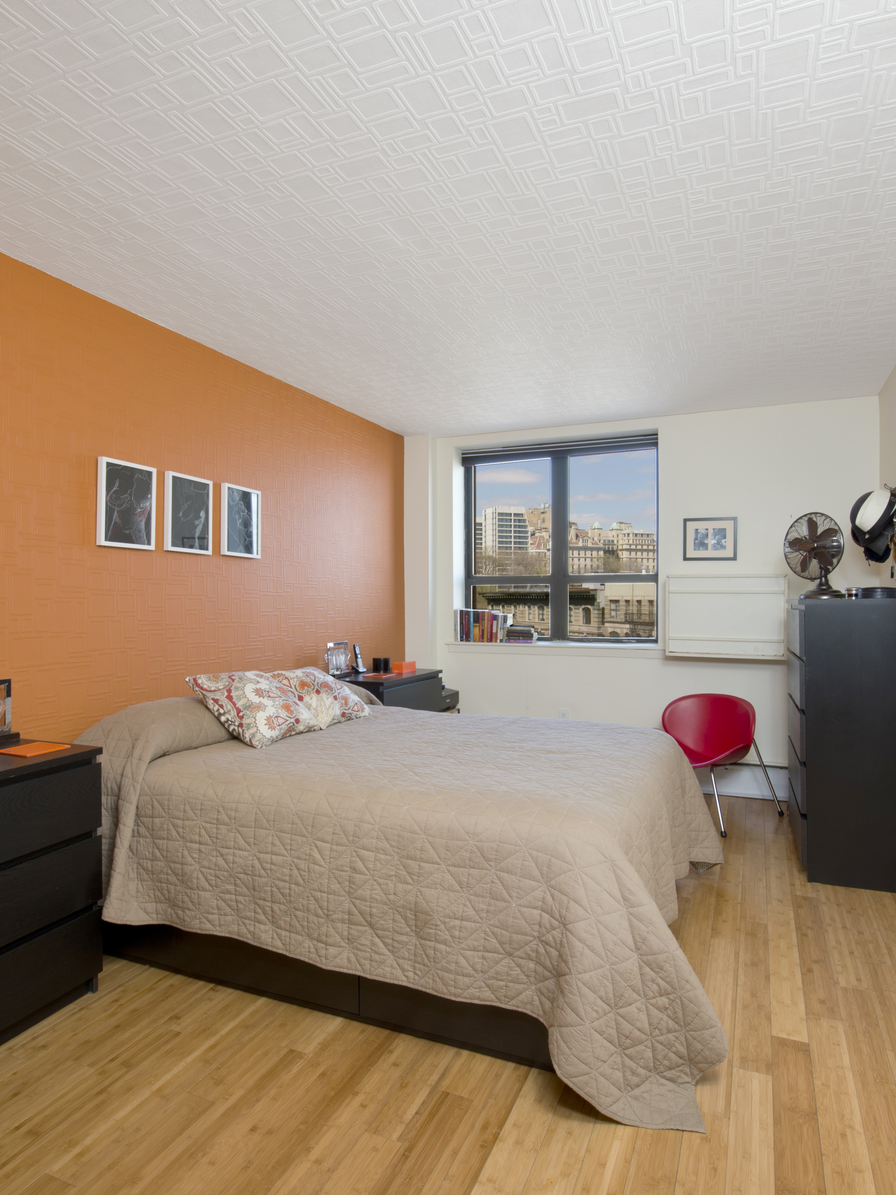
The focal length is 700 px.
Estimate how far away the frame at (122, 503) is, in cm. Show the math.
Opposite edges: (126, 461), (125, 547)
Physical span ≈ 36.2 cm
Span in pixels = sqrt((126 - 125)^2 + (547 - 461)^2) = 86 px
Distance from the camera = focal length * physical span / span in pixels = 700 * 36.2 / 86 = 294.7 cm
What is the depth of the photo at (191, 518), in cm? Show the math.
Opposite edges: (188, 475), (188, 552)
Physical span ≈ 36.2 cm
Span in pixels = 552 - 475 = 77 px
Distance from the camera = focal length * physical span / span in pixels = 700 * 36.2 / 77 = 329.1 cm
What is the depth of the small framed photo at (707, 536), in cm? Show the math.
Opposite edges: (683, 538), (736, 538)
Physical span ≈ 34.3 cm
Span in pixels = 736 - 683 = 53 px
Distance from the camera = focal length * physical span / span in pixels = 700 * 34.3 / 53 = 453.0 cm
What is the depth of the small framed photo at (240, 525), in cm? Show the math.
Opposite edges: (239, 485), (239, 556)
Physical span ≈ 35.7 cm
Span in pixels = 556 - 485 = 71 px
Distance from the camera = focal length * physical span / span in pixels = 700 * 35.7 / 71 = 352.0 cm
